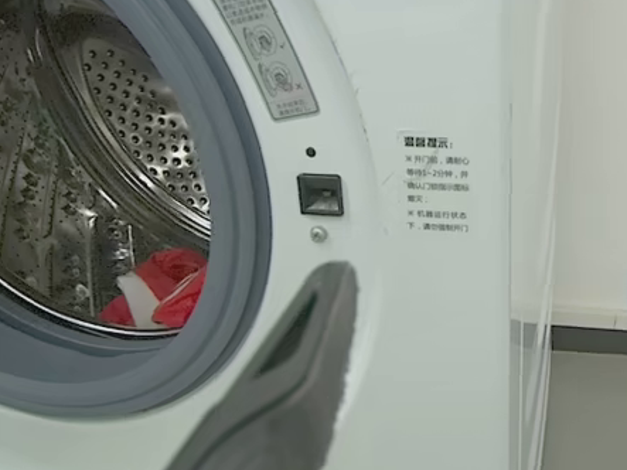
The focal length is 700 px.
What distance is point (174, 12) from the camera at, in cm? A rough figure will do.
35 centimetres

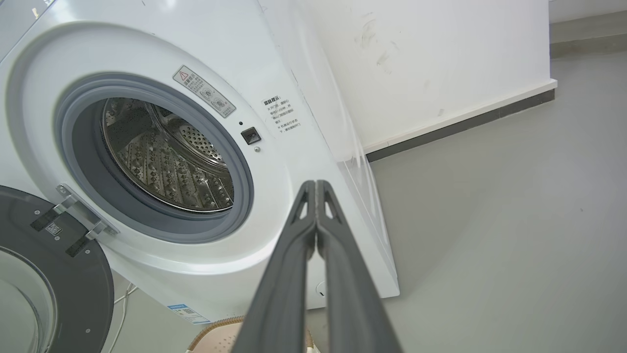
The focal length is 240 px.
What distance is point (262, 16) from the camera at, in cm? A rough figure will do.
25 centimetres

